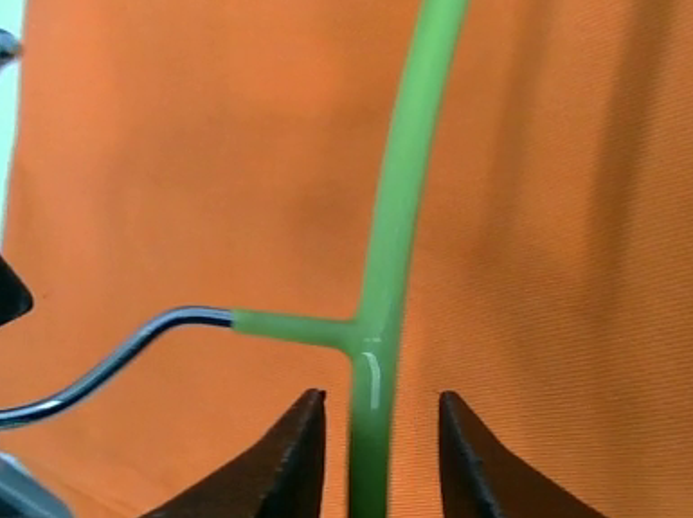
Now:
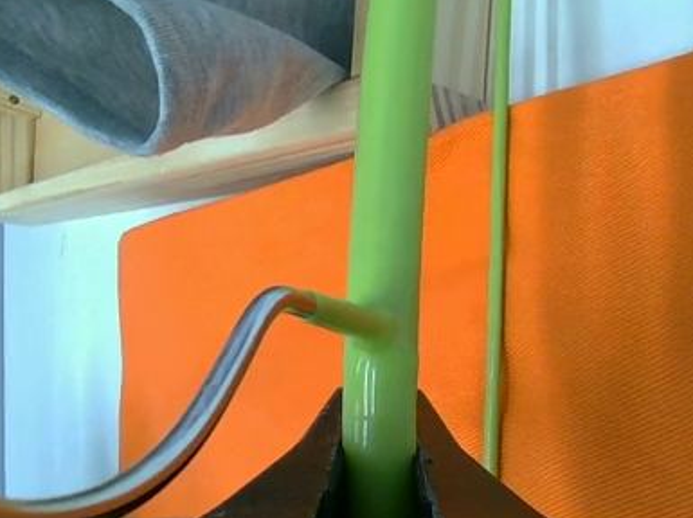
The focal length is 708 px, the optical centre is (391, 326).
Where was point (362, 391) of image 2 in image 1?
moved
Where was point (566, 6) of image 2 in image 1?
out of view
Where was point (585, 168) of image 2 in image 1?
[580, 27]
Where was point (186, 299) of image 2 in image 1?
[108, 70]
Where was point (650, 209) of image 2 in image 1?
[631, 81]
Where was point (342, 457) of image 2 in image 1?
on the gripper
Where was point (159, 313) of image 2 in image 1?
[71, 80]
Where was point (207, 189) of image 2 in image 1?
out of view
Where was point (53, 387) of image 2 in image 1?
out of view
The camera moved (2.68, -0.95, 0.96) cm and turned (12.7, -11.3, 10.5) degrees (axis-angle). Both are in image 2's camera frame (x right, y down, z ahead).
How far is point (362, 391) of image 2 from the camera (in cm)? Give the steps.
In image 1: it moved, so can't triangulate
Depth ~ 11.5 cm
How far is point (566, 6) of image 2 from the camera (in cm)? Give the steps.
In image 1: out of view, so can't triangulate
Depth ~ 22.0 cm
